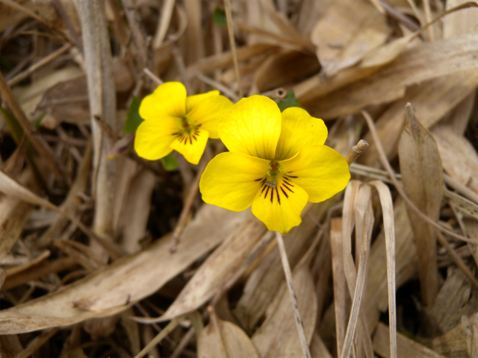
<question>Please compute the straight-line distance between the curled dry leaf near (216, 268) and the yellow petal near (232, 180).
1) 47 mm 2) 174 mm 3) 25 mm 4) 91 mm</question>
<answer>3</answer>
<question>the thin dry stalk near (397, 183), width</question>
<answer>1 mm</answer>
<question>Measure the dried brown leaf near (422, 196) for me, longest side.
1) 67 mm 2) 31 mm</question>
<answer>2</answer>
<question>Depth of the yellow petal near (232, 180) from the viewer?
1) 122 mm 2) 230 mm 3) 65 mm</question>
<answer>3</answer>
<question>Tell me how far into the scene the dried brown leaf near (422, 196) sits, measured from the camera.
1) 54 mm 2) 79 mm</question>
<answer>2</answer>
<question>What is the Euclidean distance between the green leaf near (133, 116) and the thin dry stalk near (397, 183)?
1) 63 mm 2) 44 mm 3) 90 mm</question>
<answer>2</answer>
